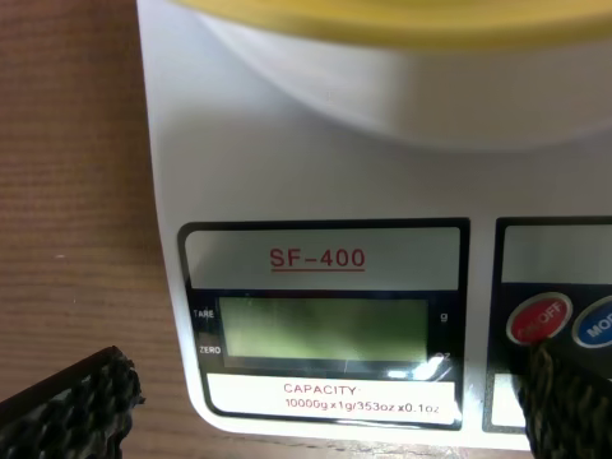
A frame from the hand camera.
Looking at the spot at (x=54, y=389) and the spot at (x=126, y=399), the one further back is the spot at (x=126, y=399).
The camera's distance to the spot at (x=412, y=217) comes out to 9.0 cm.
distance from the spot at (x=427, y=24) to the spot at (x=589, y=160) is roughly 4.3 cm
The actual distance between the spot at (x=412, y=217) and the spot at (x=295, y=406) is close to 5.9 cm.
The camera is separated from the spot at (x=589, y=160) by 8.0 cm.
